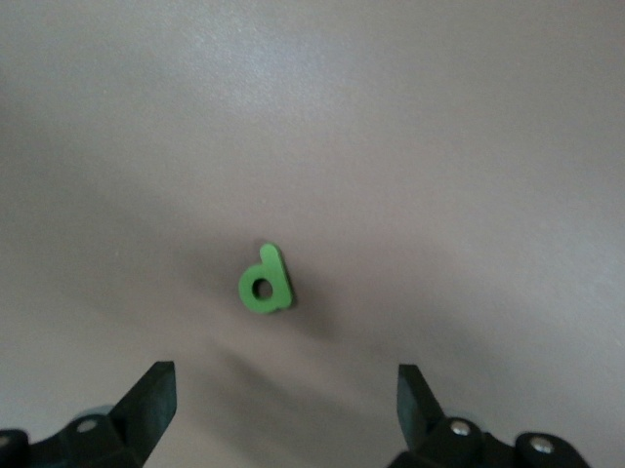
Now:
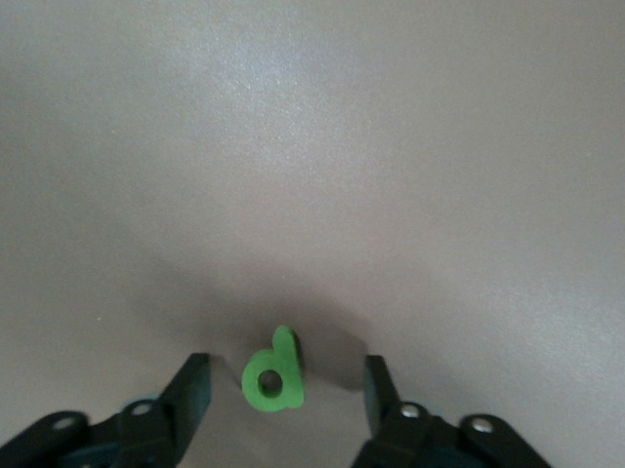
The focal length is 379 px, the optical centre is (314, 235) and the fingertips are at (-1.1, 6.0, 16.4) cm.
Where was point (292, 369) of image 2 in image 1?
[279, 276]
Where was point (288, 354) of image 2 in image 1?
[274, 264]
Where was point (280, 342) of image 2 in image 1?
[267, 255]
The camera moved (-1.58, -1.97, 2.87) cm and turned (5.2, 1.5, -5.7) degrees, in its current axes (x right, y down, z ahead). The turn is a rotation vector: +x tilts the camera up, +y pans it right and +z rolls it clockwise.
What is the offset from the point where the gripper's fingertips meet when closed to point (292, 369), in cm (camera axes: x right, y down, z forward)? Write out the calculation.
Match in image 1: (279, 276)
Lens distortion: small
Without the rotation = (279, 276) rotated by (-5.2, -1.5, 5.7) degrees = (263, 307)
Shift in y = 307 − 369 = -62 px
Pixels from centre = 307 − 235 = 72 px
Depth = (focal length × move down − pixels from centre × move ahead) ÷ shift = (379 × (-1.97) − 72 × 2.87) ÷ (-62) = (-746.63 − 206.64) ÷ (-62) = -953.27 ÷ (-62) = 15.4 cm
Right of the camera = (x − centre x) × depth ÷ focal length = (292 − 314) × 15.4 ÷ 379 = -0.9 cm
Down from the camera = (y − centre y) × depth ÷ focal length = (369 − 235) × 15.4 ÷ 379 = 5.4 cm
From the fingertips = (right, down, depth) − fingertips = (-0.9, 5.4, 15.4) − (-1.1, 6.0, 16.4) = (0.2, -0.6, -1.0) cm
Between the fingers? yes
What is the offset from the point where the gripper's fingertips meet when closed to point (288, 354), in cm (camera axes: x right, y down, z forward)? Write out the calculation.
Match in image 1: (274, 264)
Lens distortion: small
Without the rotation = (274, 264) rotated by (-5.2, -1.5, 5.7) degrees = (259, 294)
Shift in y = 294 − 354 = -60 px
Pixels from centre = 294 − 235 = 59 px
Depth = (focal length × move down − pixels from centre × move ahead) ÷ shift = (379 × (-1.97) − 59 × 2.87) ÷ (-60) = (-746.63 − 169.33) ÷ (-60) = -915.96 ÷ (-60) = 15.3 cm
Right of the camera = (x − centre x) × depth ÷ focal length = (288 − 314) × 15.3 ÷ 379 = -1.0 cm
Down from the camera = (y − centre y) × depth ÷ focal length = (354 − 235) × 15.3 ÷ 379 = 4.8 cm
From the fingertips = (right, down, depth) − fingertips = (-1.0, 4.8, 15.3) − (-1.1, 6.0, 16.4) = (0.1, -1.2, -1.1) cm
Between the fingers? maybe
